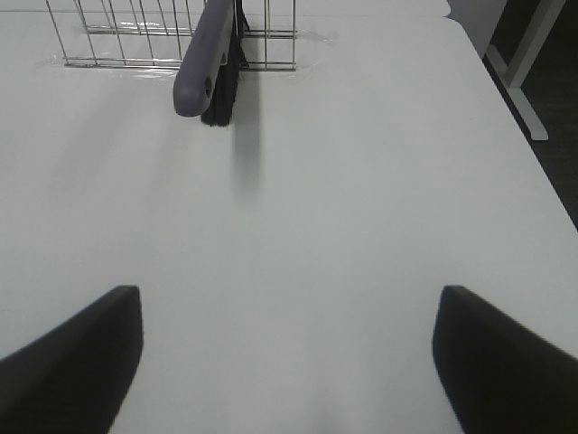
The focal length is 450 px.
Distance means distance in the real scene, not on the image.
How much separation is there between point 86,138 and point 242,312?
0.275 metres

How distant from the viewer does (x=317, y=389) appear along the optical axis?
0.335m

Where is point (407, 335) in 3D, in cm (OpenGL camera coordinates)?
(9.5, -10.8, -36.4)

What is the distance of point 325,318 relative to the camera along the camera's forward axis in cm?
37.1

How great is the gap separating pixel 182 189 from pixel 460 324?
0.383 metres

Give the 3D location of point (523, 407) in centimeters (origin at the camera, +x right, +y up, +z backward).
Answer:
(4.2, -3.7, -8.2)

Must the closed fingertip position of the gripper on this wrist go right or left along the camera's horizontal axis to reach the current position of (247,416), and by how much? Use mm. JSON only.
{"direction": "left", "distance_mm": 30}

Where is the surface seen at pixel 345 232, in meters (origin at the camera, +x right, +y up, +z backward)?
(0.053, -0.030, -0.429)

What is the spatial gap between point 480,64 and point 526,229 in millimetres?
282

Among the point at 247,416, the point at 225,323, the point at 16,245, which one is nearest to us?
the point at 247,416

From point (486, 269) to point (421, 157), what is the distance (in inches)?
5.75

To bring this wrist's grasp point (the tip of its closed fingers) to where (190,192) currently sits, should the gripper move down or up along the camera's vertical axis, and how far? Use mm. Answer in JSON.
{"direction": "up", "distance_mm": 40}

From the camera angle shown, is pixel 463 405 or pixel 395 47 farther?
pixel 395 47

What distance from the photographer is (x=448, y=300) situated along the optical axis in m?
0.112

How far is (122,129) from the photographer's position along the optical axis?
1.679 feet

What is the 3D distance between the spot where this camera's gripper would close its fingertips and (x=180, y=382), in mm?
252

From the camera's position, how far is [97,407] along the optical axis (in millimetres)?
95

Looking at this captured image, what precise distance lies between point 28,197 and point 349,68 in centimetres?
41.0

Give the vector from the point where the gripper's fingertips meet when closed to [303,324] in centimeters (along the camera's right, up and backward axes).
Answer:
(1.2, -6.8, -24.7)

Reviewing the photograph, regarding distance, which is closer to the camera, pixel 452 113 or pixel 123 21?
pixel 452 113

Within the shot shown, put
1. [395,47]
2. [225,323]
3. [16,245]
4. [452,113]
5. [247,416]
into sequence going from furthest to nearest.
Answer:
1. [395,47]
2. [452,113]
3. [16,245]
4. [225,323]
5. [247,416]

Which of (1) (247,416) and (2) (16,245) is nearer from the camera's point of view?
(1) (247,416)

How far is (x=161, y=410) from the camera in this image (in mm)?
323

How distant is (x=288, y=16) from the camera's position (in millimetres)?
685

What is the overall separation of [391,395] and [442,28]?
54.9 cm

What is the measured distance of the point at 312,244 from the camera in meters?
0.419

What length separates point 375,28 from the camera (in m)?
0.674
